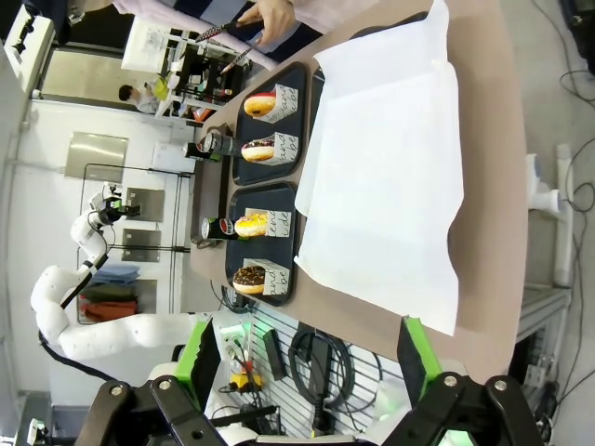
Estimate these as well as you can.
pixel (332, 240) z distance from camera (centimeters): 54.4
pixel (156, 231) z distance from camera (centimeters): 356.0
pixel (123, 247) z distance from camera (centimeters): 333.3
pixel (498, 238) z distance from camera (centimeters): 33.7
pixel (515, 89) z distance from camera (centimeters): 31.5
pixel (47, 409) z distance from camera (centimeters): 262.7
